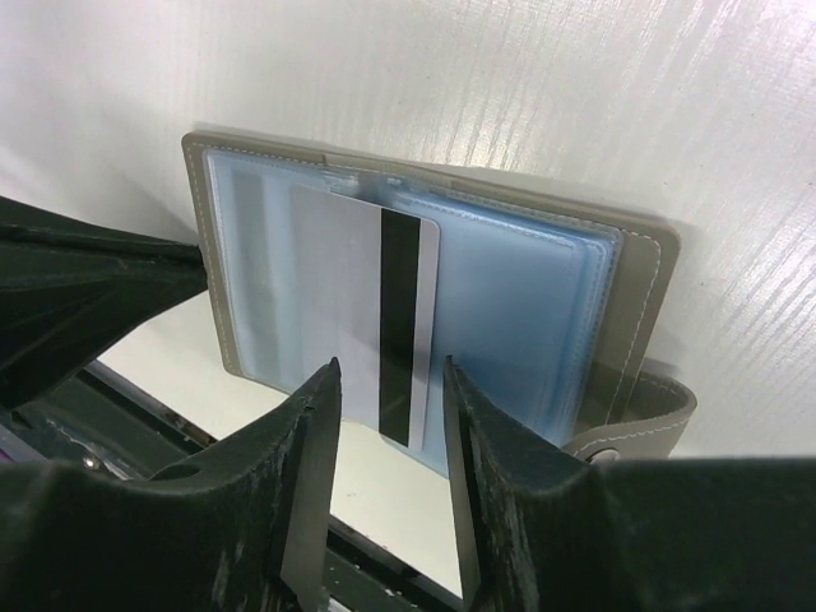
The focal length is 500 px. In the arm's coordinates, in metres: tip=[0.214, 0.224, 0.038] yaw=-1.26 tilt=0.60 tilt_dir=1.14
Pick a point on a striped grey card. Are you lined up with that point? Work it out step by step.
Striped grey card: at (366, 258)
Where the gripper would land if lowered vertically: (414, 350)
Error right in the image ≈ -0.016 m
Error up in the image ≈ 0.029 m
Image right, in the arm's axes = (cos(yaw), sin(yaw)) = (cos(-1.26), sin(-1.26)) = (0.306, -0.952)
Image up, in the arm's axes = (-sin(yaw), cos(yaw)) = (0.952, 0.306)
Move = error right · image right + error up · image up = -0.016 · (0.306, -0.952) + 0.029 · (0.952, 0.306) = (0.023, 0.024) m
New position = tip + move = (0.214, 0.224) + (0.023, 0.024) = (0.237, 0.248) m
Length of the move = √(0.023² + 0.024²) = 0.033 m
Lined up (within 0.02 m)? 0.033 ≥ 0.02, so no
